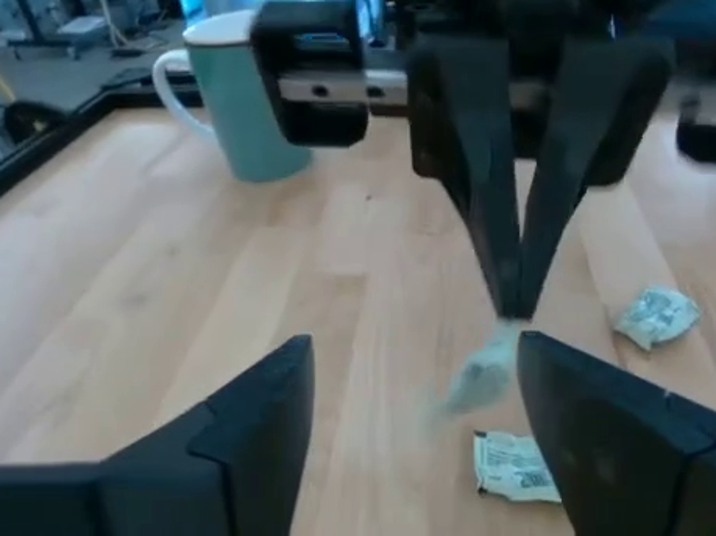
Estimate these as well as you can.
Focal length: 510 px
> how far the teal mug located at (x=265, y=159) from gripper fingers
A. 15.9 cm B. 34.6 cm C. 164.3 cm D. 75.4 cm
B. 34.6 cm
